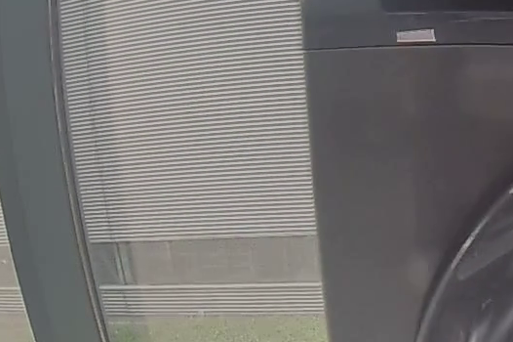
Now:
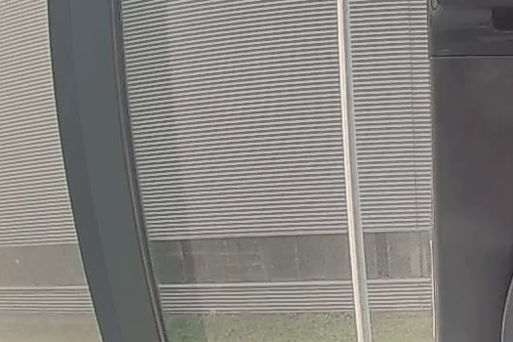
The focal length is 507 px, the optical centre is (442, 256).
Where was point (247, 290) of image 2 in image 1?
[193, 308]
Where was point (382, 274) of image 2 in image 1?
hidden
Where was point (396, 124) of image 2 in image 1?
hidden
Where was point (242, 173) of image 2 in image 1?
[184, 183]
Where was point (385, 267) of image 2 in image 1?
hidden
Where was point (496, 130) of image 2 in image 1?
[394, 144]
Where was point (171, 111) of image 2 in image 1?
[110, 117]
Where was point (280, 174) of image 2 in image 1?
[224, 184]
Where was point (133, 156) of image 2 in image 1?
[73, 165]
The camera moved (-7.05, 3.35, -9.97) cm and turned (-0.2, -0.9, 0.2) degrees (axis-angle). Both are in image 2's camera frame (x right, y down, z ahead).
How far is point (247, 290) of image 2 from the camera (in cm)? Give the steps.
Match in image 1: (193, 308)
Lens distortion: too large to triangulate
Depth by eye ≈ 117.1 cm
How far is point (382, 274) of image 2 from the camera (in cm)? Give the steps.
Match in image 1: hidden, so can't triangulate
Depth by eye ≈ 116.2 cm
